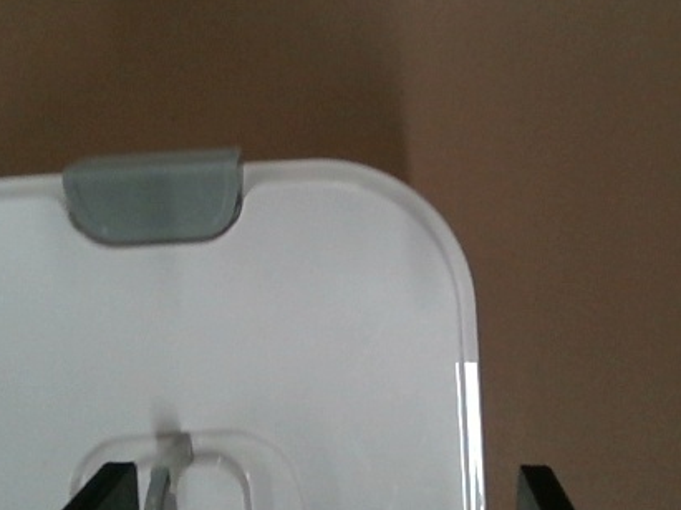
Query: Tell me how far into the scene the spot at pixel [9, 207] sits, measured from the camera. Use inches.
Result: It's 9.6 in away.
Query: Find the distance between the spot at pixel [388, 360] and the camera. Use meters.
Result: About 0.242 m from the camera.
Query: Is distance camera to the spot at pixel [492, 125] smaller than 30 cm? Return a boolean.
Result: False
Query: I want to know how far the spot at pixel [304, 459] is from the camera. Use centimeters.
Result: The spot at pixel [304, 459] sits about 24.9 cm away.
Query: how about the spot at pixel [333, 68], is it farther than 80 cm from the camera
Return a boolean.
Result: False
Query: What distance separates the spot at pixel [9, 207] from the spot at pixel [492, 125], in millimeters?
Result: My estimate is 262 mm.
